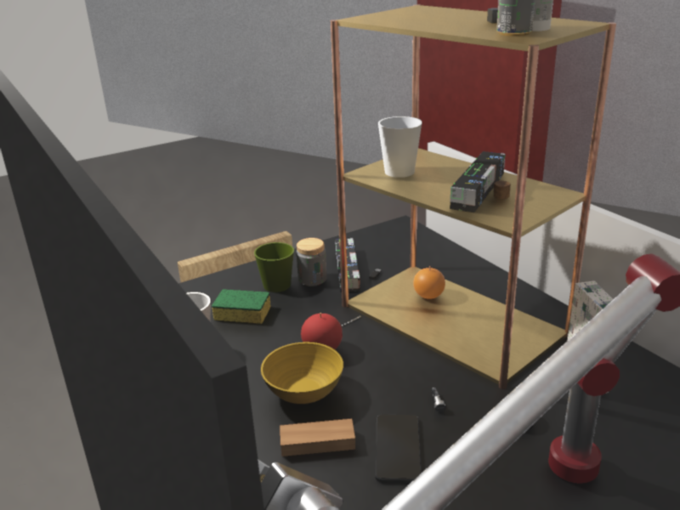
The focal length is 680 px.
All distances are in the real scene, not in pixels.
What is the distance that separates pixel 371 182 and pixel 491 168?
228 millimetres

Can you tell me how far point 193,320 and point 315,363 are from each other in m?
0.883

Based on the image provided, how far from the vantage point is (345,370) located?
129.2cm

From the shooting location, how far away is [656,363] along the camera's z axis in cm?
127.5

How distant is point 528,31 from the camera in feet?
3.348

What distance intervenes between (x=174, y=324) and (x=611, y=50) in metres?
0.956

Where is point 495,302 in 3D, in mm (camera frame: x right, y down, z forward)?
(336, 102, 1471)

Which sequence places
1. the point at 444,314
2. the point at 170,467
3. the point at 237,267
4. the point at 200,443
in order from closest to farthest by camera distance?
the point at 200,443, the point at 170,467, the point at 444,314, the point at 237,267

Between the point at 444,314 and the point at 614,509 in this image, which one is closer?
the point at 614,509

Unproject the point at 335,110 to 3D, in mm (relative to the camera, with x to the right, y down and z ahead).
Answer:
(-9, -273, 1293)

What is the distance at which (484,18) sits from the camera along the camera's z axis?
1.182 m

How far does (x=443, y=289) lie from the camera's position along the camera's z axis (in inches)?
57.96

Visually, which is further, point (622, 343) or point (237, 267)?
point (237, 267)

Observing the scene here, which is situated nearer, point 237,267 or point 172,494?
point 172,494

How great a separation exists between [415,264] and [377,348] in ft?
1.096

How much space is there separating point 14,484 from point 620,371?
2.006 m

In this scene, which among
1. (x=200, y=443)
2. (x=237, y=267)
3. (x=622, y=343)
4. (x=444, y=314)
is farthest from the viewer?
(x=237, y=267)

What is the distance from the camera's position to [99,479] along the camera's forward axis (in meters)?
1.437

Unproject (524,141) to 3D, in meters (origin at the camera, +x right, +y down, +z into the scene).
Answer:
(0.273, -0.168, 1.013)

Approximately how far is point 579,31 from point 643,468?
0.673 metres

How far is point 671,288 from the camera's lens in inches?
35.09

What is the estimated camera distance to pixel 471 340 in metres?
1.348

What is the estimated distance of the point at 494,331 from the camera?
1.371m
